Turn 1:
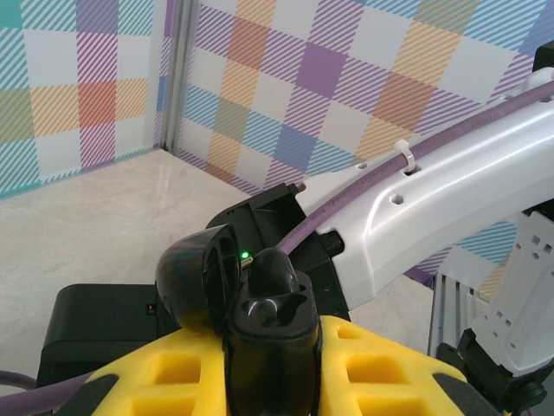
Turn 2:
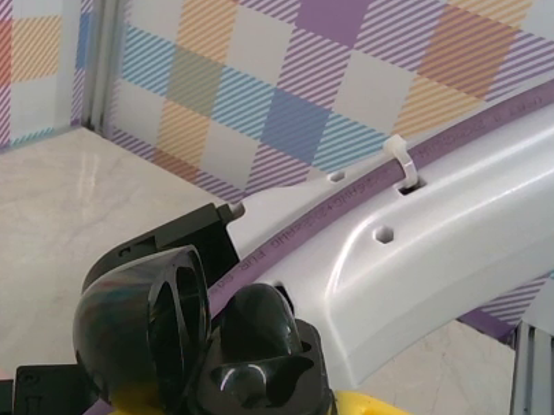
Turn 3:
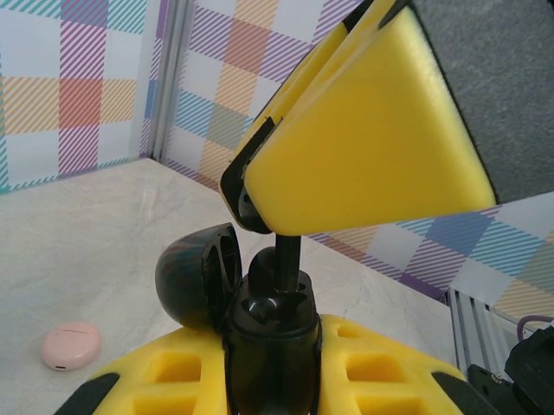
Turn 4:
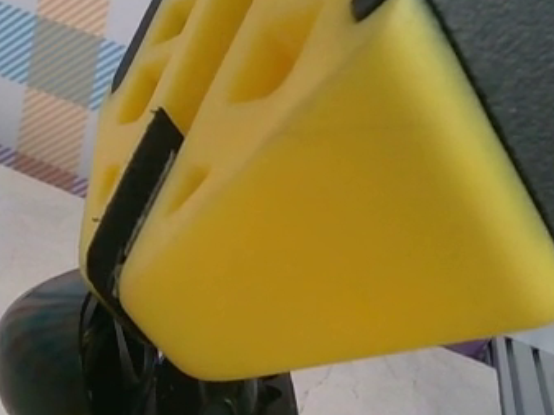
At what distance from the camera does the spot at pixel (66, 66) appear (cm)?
approx. 75 cm
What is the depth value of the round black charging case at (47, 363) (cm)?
approx. 7 cm
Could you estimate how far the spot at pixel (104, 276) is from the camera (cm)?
approx. 7 cm
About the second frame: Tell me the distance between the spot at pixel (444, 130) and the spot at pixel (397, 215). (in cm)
approx. 4 cm
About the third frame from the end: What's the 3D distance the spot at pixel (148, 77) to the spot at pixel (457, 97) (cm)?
approx. 47 cm
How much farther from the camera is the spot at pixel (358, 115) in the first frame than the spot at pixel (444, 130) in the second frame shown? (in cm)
51 cm
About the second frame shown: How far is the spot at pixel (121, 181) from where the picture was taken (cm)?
approx. 75 cm
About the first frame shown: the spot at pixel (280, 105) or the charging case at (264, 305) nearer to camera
the charging case at (264, 305)
